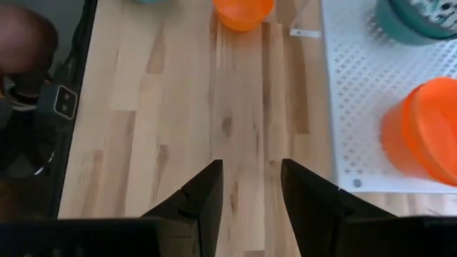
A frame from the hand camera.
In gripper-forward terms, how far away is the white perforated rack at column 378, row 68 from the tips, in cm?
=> 22.5
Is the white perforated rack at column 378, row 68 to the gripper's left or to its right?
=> right
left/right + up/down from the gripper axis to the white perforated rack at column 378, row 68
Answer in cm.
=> right by 18.7 and up by 2.3
